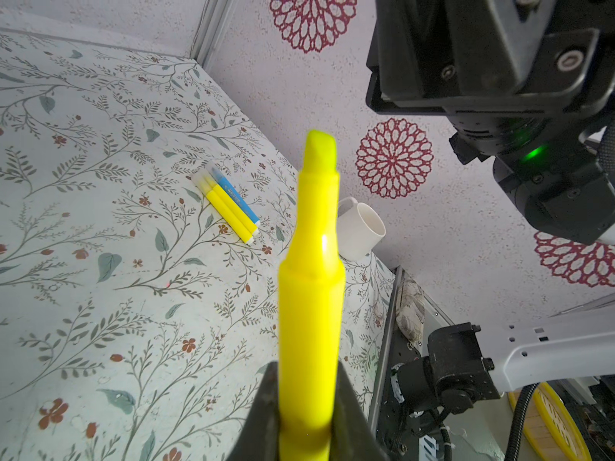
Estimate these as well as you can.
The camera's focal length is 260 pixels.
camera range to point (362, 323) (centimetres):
46.0
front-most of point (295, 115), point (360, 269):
point (360, 269)
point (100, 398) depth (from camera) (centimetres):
21.0
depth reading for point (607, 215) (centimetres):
16.3
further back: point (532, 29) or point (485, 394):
point (485, 394)
